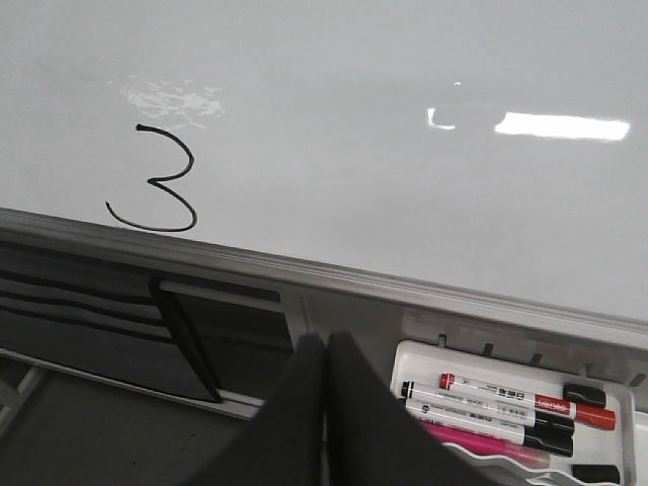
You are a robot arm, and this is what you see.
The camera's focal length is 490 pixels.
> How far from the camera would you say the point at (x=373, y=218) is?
13.2in
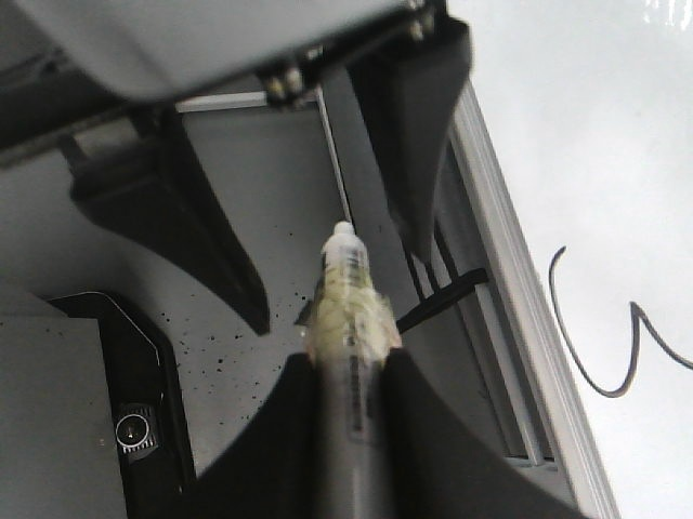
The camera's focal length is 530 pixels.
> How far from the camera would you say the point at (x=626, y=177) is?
10.4in
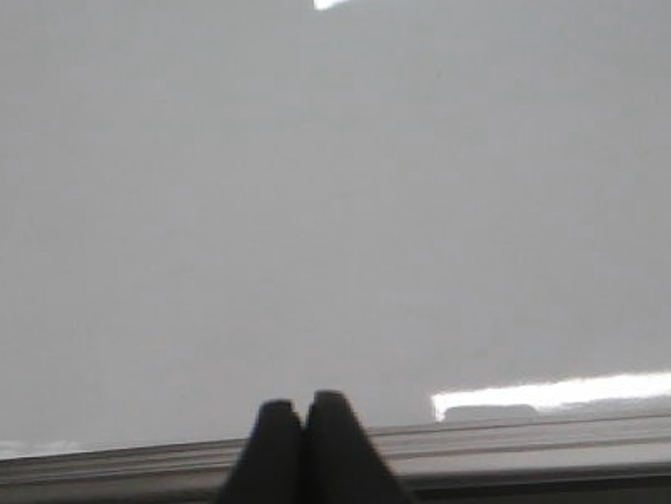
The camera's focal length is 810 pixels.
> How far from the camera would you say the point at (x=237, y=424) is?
11.9in
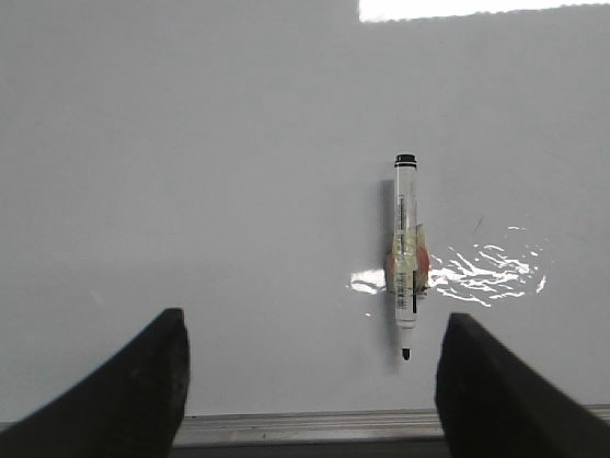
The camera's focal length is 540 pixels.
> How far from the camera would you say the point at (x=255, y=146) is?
15.4in
